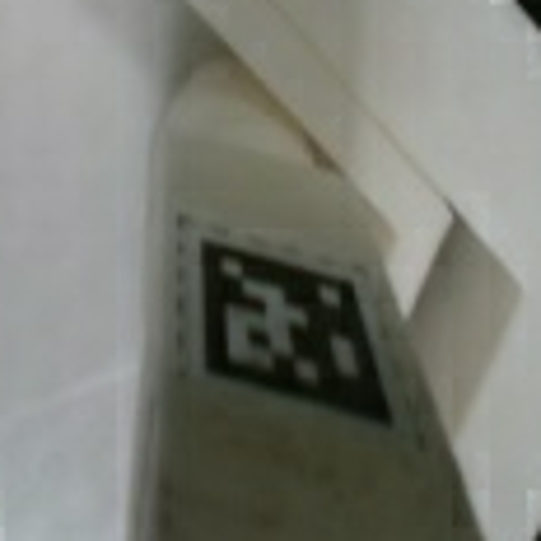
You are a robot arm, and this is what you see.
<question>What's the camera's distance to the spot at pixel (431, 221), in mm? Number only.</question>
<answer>124</answer>
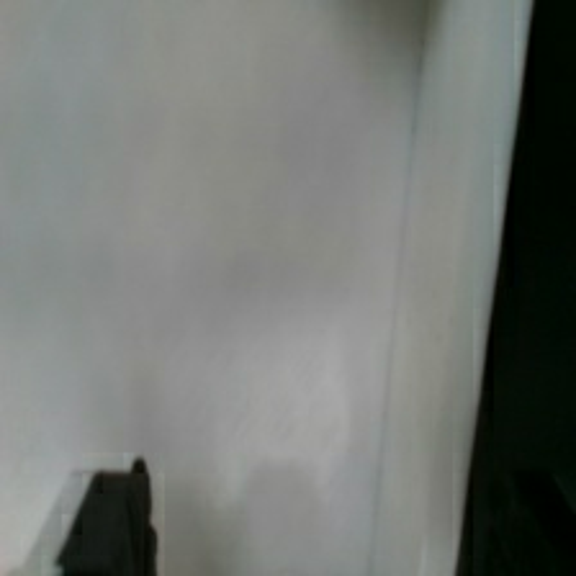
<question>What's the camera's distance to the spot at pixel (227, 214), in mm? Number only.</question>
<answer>88</answer>
